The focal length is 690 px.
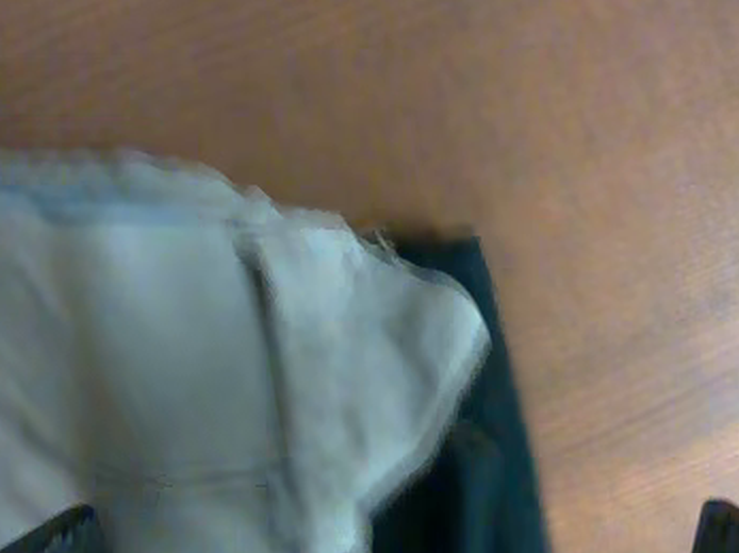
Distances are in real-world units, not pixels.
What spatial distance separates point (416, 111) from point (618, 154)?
0.234 feet

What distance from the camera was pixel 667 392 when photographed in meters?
0.235

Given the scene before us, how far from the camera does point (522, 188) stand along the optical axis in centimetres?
23.8

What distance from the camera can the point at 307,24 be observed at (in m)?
0.242

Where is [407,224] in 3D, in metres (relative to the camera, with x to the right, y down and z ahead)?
(0.014, -0.018, 0.241)

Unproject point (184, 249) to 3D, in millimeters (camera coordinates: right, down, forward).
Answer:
(-53, -7, 201)

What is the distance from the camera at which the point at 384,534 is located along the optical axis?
0.731 ft

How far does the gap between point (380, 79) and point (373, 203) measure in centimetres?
4.2

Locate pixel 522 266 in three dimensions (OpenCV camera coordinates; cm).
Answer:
(5.3, -0.3, 23.8)

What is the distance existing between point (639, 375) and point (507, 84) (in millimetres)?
111

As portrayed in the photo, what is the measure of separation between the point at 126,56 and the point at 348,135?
82 millimetres

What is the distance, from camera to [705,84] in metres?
0.233

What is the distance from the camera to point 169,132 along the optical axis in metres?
0.245

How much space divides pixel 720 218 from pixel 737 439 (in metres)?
0.078

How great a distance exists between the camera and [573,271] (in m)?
0.237

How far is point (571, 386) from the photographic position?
0.779 ft

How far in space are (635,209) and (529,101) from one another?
53 mm

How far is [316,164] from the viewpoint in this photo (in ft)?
0.795
